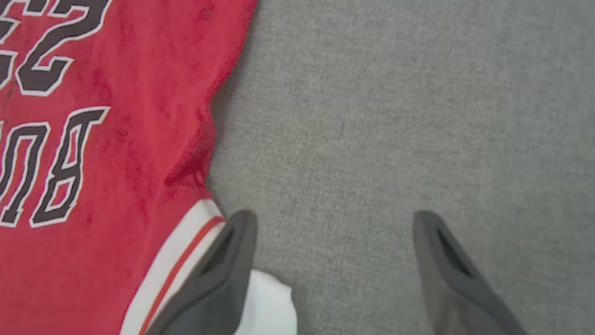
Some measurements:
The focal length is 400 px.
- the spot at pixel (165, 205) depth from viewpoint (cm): 20.1
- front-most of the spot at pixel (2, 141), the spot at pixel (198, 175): spot at pixel (198, 175)
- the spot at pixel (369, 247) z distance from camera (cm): 17.4
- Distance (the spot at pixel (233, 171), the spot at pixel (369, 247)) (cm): 7.6
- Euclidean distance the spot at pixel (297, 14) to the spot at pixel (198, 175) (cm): 10.0
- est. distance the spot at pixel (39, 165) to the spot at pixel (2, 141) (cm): 3.4
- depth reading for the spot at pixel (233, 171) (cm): 20.0
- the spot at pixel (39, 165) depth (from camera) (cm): 22.9
